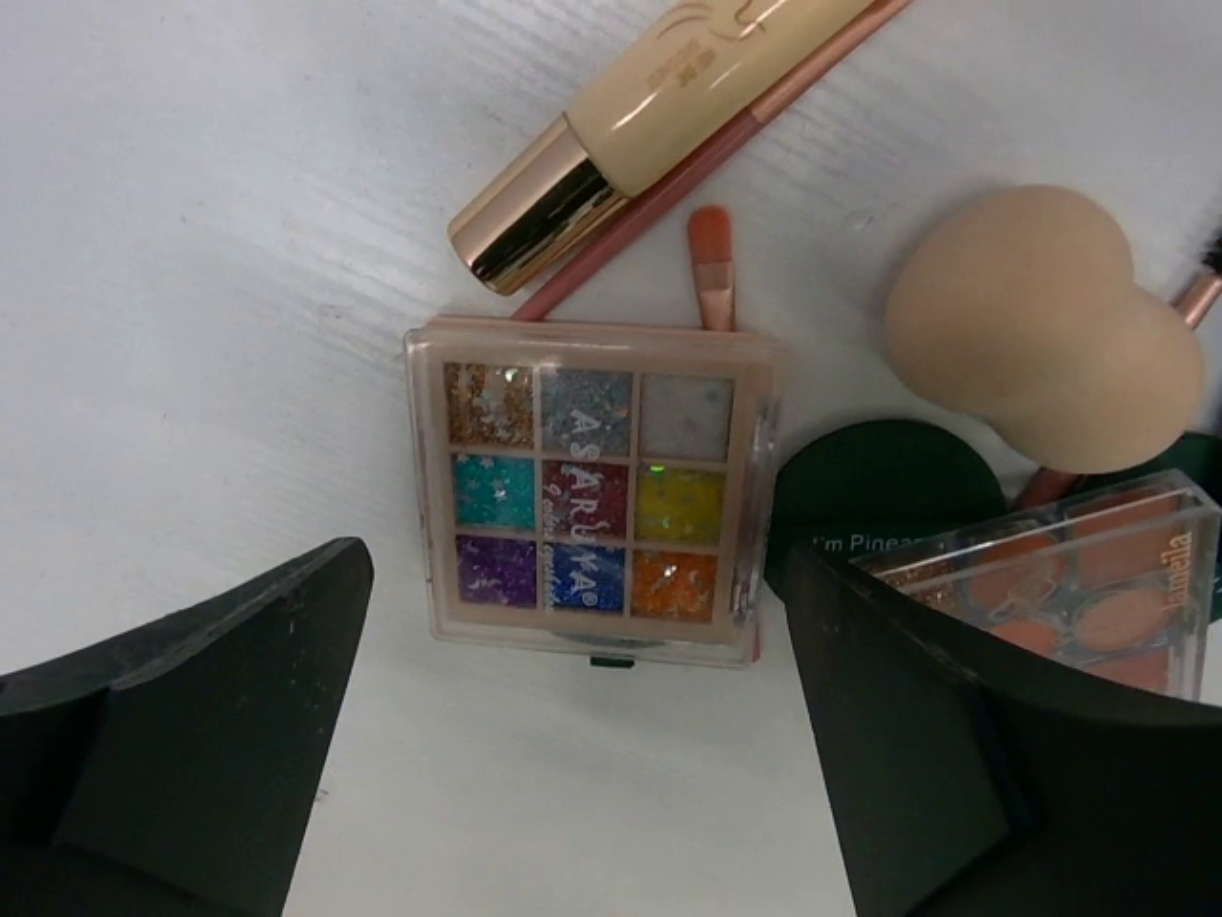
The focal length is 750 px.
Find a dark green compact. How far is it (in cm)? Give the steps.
Pixel: (875, 493)
Edges: (771, 513), (979, 454)
Size in pixels = sqrt((979 - 771)**2 + (513 - 454)**2) = 216 px
Real size ~ 4.3 cm
Distance = focal length * real size / size in pixels = 750 * 4.3 / 216 = 14.9 cm
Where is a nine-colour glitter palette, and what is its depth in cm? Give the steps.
Pixel: (596, 493)
Edges: (419, 481), (768, 500)
Size in pixels = sqrt((768 - 419)**2 + (500 - 481)**2) = 350 px
Real size ~ 7.2 cm
Distance = focal length * real size / size in pixels = 750 * 7.2 / 350 = 15.4 cm
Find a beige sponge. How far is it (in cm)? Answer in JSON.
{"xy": [1041, 356], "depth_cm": 11.3}
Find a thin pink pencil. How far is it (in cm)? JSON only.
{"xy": [695, 170], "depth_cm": 13.1}
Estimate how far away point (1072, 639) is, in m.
0.16
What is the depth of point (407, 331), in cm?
15.3
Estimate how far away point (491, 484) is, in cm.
15.5
